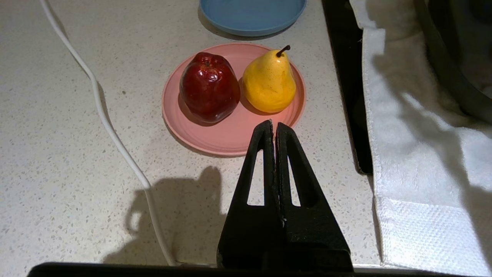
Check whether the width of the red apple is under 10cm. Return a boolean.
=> True
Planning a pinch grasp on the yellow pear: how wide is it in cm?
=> 6.5
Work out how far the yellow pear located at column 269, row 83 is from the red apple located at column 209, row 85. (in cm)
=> 7.8
